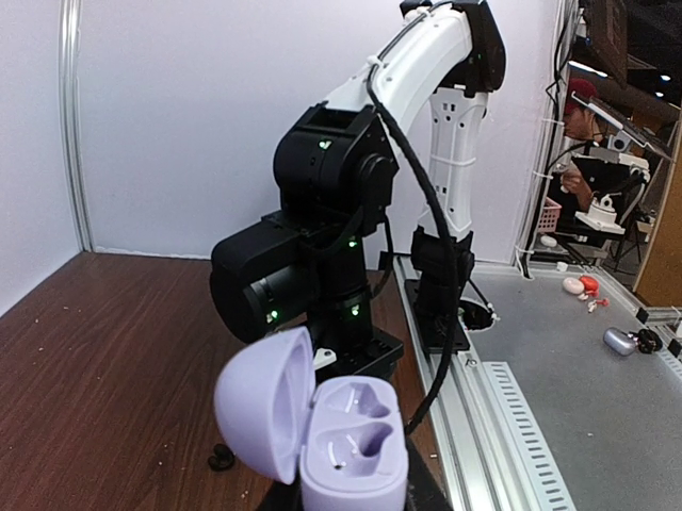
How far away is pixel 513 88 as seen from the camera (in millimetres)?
593

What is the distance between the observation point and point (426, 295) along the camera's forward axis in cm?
52.9

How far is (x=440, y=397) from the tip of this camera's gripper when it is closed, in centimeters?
33.9

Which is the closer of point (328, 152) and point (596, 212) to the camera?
point (328, 152)

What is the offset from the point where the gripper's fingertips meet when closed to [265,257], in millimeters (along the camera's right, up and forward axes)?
(-53, 59, 121)

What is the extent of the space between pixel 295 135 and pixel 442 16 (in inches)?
7.51

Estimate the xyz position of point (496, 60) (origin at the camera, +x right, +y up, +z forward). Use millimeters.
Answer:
(161, 228, 329)

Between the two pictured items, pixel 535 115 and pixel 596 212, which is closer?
pixel 535 115

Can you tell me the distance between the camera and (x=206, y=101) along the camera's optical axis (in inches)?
23.69

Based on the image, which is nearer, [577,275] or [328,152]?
[328,152]

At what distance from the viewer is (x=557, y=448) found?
0.319 metres

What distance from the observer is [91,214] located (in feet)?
2.255

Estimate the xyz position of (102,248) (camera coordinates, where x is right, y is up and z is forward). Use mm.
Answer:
(-586, 43, 712)

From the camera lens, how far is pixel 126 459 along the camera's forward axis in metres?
0.273

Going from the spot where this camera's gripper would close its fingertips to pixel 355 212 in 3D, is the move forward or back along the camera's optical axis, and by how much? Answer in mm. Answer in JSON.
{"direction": "forward", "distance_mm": 143}

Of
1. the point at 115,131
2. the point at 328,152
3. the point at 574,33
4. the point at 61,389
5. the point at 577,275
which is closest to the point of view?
the point at 328,152

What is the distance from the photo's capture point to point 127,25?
516 millimetres

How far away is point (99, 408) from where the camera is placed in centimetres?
32.1

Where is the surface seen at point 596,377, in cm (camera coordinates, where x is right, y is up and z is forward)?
(35.9, -16.2, 42.3)

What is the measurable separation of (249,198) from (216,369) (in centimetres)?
38.3

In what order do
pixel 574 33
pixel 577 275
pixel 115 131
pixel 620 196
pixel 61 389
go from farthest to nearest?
1. pixel 620 196
2. pixel 577 275
3. pixel 115 131
4. pixel 574 33
5. pixel 61 389

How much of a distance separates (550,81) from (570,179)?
642mm

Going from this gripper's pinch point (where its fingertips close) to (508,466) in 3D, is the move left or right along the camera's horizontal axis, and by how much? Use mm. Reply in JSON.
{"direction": "right", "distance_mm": 161}

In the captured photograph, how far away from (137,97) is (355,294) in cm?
64.4

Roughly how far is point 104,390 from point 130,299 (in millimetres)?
216

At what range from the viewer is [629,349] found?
455mm

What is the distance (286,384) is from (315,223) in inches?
7.36
